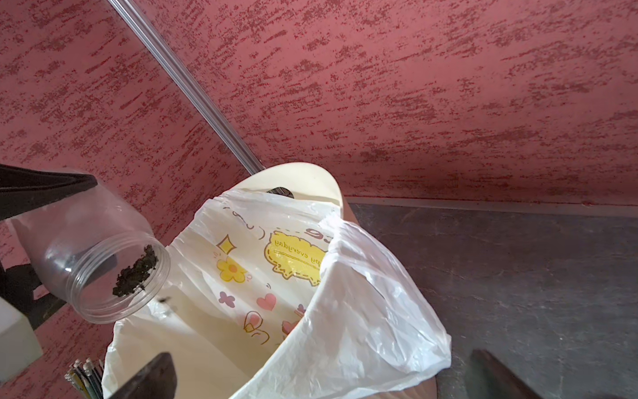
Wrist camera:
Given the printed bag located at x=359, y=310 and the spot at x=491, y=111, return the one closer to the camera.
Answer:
printed bag located at x=359, y=310
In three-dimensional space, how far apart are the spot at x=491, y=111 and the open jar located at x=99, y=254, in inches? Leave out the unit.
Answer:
19
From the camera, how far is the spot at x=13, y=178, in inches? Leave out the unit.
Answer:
9
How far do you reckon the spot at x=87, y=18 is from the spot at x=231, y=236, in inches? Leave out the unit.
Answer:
24
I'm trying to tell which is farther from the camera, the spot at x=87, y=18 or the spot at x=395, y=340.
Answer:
spot at x=87, y=18
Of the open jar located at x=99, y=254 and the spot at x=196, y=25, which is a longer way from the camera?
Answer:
spot at x=196, y=25
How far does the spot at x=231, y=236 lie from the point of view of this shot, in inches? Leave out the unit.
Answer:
15
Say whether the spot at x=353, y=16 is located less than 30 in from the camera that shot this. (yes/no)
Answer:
Yes.
